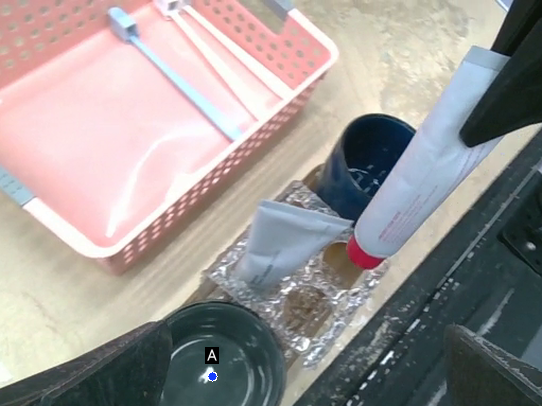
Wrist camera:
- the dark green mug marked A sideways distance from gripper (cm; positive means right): -8.2
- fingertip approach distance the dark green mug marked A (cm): 8.5
